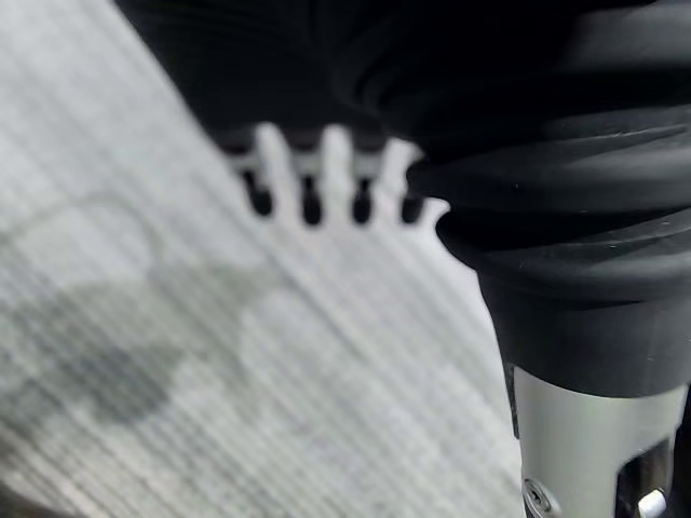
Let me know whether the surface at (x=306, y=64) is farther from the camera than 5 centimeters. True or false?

true

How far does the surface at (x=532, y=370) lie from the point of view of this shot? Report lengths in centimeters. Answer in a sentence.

The z-distance from the camera to the surface at (x=532, y=370) is 8.8 centimeters.

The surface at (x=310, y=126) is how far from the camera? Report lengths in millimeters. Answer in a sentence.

Relative to the camera, the surface at (x=310, y=126) sits at a depth of 106 millimeters.

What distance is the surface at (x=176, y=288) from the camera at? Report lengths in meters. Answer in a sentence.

The camera sees the surface at (x=176, y=288) at a depth of 0.250 meters.

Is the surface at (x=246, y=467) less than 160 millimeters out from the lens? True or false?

false

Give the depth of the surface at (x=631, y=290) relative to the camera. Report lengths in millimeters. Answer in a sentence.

The z-distance from the camera to the surface at (x=631, y=290) is 67 millimeters.

